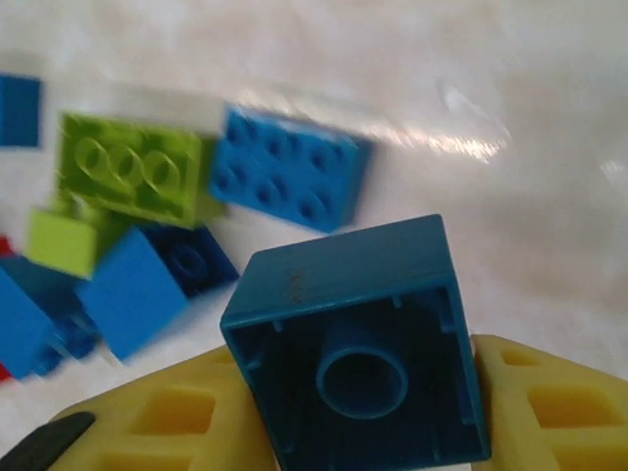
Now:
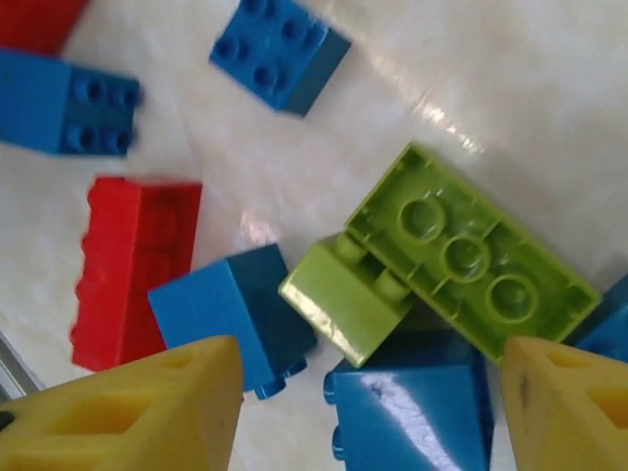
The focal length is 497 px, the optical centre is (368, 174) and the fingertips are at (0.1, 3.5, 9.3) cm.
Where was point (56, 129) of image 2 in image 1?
out of view
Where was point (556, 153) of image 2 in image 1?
[180, 67]
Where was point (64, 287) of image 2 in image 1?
out of view
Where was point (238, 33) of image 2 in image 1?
out of view
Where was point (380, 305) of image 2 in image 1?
[84, 228]
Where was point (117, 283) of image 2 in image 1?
out of view
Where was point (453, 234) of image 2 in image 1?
[116, 155]
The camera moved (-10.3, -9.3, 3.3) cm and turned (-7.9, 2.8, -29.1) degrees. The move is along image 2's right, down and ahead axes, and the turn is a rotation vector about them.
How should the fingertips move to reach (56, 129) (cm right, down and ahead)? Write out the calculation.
Match in image 1: out of view, so can't triangulate
Estimated depth ≈ 16.2 cm
Right of the camera = (x − centre x) × depth / focal length = (56 − 368) × 16.2 / 497 = -10.2 cm
Down from the camera = (y − centre y) × depth / focal length = (129 − 174) × 16.2 / 497 = -1.5 cm
From the fingertips = (right, down, depth) − fingertips = (-10.2, -1.5, 16.2) − (0.1, 3.5, 9.3) = (-10.3, -5.0, 6.9) cm
Between the fingers? no
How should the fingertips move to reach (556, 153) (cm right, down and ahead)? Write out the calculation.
Match in image 1: (180, 67)
Lens distortion: small
Without the rotation = (180, 67) rotated by (7.9, -2.8, 29.1) degrees = (241, -99)
Disparity in x = 241 − 556 = -315 px
Pixels from centre = 241 − 368 = -127 px
Depth = (focal length × move right − pixels from centre × move ahead) / disparity = (497 × (-10.3) − (-127) × 3.3) / (-315) = (-5119.1 − (-419.1)) / (-315) = -4700 / (-315) = 14.9 cm
Right of the camera = (x − centre x) × depth / focal length = (556 − 368) × 14.9 / 497 = 5.6 cm
Down from the camera = (y − centre y) × depth / focal length = (153 − 174) × 14.9 / 497 = -0.6 cm
From the fingertips = (right, down, depth) − fingertips = (5.6, -0.6, 14.9) − (0.1, 3.5, 9.3) = (5.5, -4.1, 5.6) cm
Between the fingers? no
